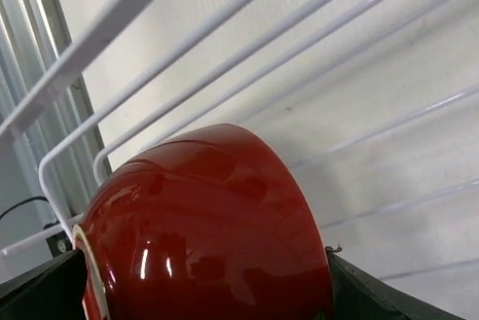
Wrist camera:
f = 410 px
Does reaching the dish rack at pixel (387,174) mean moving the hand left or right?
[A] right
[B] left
[A] right
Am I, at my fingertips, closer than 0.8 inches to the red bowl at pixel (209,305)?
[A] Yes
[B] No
[B] No
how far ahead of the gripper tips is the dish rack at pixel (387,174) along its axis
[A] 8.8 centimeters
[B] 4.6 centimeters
[B] 4.6 centimeters
